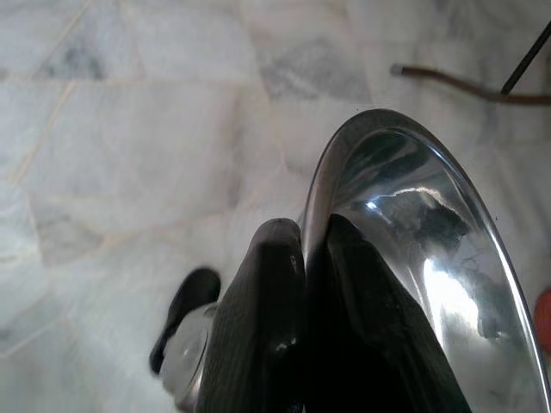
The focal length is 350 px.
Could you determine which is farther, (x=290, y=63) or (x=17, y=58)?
(x=290, y=63)

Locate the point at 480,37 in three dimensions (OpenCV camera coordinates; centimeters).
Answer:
(54.1, -45.6, 93.4)

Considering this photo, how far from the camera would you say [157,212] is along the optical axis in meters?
0.648

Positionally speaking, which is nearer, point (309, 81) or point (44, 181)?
point (44, 181)

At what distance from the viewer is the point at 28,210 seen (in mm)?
594

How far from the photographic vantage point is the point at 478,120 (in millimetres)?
895

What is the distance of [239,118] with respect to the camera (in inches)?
28.48

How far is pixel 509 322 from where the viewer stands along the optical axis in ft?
0.641

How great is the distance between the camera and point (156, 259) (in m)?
0.633

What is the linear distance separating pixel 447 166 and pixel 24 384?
689mm

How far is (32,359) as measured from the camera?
22.18 inches

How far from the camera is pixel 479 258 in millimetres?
201

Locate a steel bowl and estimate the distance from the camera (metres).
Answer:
(412, 259), 0.199 metres

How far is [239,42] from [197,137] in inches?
9.62

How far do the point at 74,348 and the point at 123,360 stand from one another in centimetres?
8.1

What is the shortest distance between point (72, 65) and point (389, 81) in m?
0.688

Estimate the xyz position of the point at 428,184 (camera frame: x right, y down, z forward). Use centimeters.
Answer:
(7.9, -1.2, 18.6)

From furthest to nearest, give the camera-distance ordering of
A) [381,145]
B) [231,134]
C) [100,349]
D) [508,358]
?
[231,134]
[100,349]
[508,358]
[381,145]
